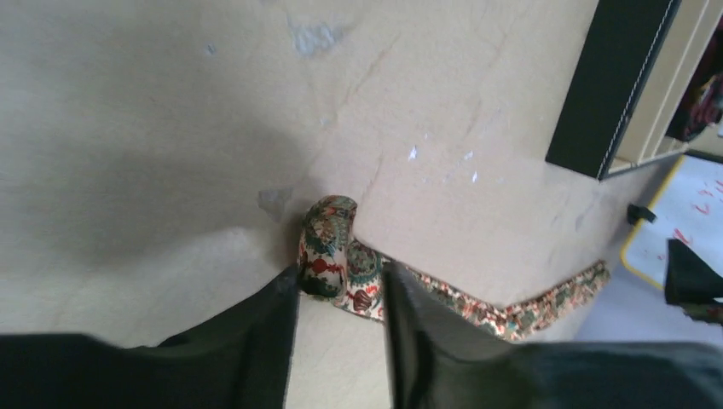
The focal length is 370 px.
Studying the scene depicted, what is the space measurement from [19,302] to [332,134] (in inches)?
5.00

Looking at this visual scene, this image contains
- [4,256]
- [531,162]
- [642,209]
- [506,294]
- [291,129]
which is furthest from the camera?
[642,209]

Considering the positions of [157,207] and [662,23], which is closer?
[157,207]

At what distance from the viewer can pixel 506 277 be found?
373mm

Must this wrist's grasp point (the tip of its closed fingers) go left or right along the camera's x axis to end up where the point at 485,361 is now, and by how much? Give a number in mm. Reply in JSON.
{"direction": "right", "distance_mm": 21}

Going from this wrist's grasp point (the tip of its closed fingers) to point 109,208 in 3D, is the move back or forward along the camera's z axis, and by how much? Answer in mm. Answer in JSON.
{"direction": "back", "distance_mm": 25}

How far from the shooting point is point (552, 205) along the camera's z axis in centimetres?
37.4

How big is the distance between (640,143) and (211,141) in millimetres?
345

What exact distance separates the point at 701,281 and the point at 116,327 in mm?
605

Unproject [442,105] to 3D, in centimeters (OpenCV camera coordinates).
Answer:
(4.3, -5.8, 20.7)

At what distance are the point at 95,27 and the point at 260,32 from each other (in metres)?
0.049

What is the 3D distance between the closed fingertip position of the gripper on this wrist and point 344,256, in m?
0.007

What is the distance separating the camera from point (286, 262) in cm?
18.2

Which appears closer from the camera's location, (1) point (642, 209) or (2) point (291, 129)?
(2) point (291, 129)

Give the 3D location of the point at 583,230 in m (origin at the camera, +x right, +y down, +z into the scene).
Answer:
(0.285, 0.029, 0.479)

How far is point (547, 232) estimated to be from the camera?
39.6 cm

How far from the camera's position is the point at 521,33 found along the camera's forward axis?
0.224 meters

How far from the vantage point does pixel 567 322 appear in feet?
2.077

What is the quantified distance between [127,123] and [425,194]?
161 millimetres

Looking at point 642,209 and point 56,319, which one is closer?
point 56,319

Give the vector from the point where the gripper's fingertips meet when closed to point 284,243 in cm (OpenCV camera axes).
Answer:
(-3.2, -0.8, 2.8)

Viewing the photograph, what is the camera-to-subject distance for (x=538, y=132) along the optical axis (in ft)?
0.951

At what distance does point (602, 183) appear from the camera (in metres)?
0.446

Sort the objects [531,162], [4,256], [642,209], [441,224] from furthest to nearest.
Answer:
[642,209]
[531,162]
[441,224]
[4,256]

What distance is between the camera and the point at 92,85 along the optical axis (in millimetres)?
107

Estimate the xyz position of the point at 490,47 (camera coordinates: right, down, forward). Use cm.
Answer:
(7.2, -9.4, 21.2)

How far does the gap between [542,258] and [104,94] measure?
43.0 cm
